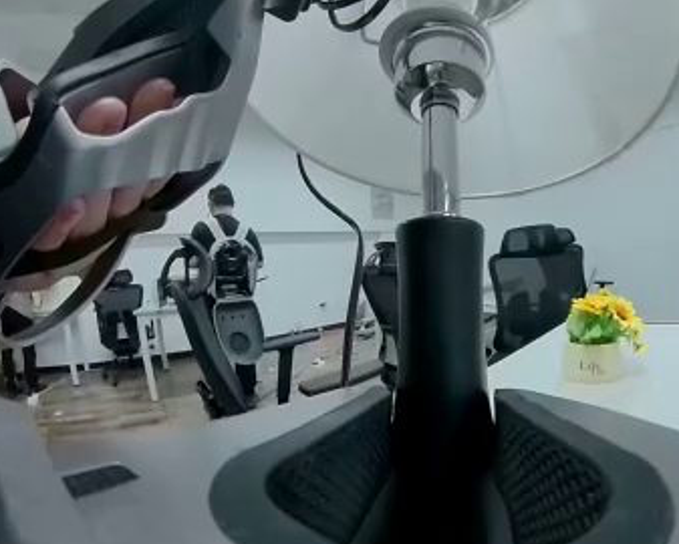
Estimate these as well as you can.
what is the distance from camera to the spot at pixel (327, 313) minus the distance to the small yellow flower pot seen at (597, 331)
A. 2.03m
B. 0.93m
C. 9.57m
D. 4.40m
D
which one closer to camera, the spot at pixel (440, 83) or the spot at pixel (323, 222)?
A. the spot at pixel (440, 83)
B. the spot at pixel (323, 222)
A
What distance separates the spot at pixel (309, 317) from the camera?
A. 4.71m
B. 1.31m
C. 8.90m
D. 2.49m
A
